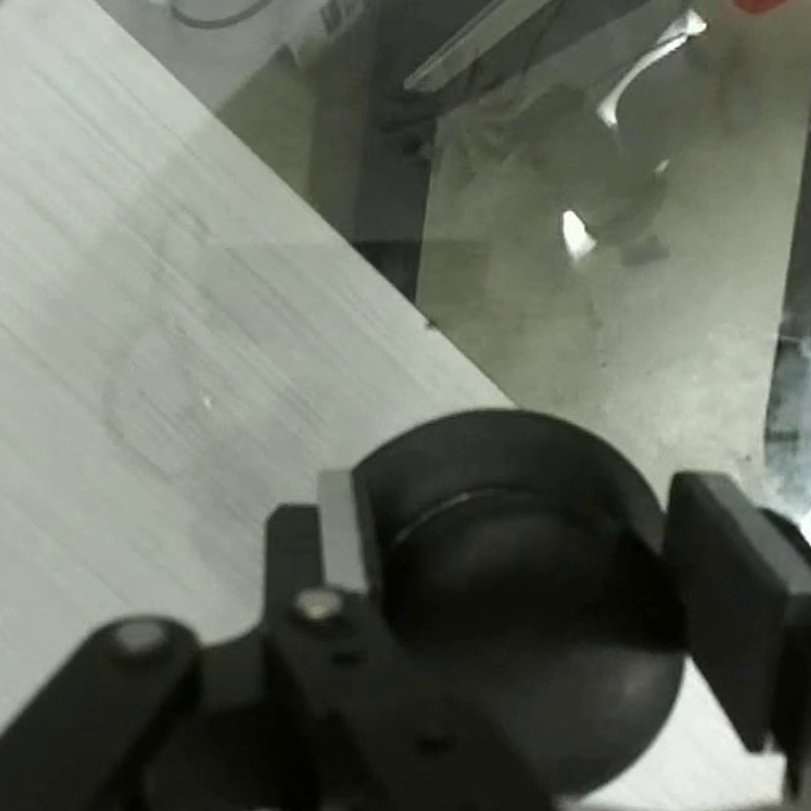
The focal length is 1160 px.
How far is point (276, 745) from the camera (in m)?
0.118
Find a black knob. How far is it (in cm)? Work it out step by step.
Location: (532, 635)
Endpoints: (396, 438), (672, 707)
Size in the image = √((672 - 396)² + (707 - 438)²) = 385 px
Physical size ≈ 5.3 cm
Distance = focal length · physical size / size in the image = 1160 · 5.3 / 385 = 16.0 cm
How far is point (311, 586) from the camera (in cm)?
13.9
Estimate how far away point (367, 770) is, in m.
0.095
